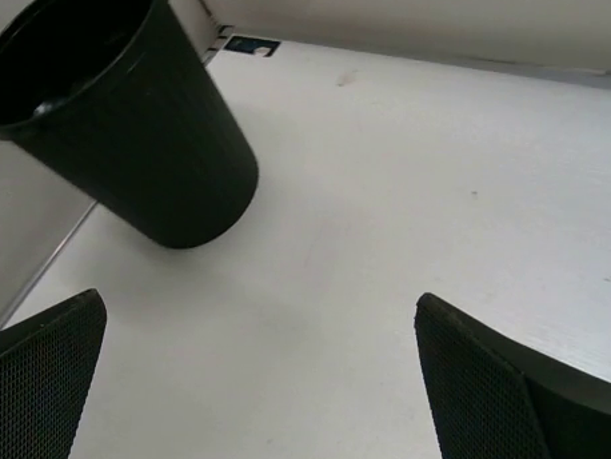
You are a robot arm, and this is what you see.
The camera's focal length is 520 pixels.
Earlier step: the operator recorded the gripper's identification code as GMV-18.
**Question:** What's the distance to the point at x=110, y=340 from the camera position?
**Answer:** Roughly 639 mm from the viewpoint.

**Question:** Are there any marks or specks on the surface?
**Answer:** Yes, a few small marks and specks are visible on it.

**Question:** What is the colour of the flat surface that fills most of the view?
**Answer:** White

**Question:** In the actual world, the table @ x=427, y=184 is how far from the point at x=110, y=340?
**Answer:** Estimated: 428 mm.

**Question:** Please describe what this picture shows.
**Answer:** A dark, open-topped container stands on a pale surface near its edge, with two dark, textured gripper fingers visible in the lower corners.

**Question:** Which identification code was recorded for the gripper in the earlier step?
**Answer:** GMV-18

